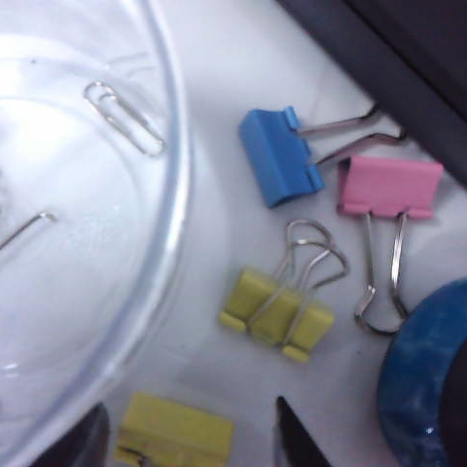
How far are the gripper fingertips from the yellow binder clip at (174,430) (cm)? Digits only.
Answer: 1.4
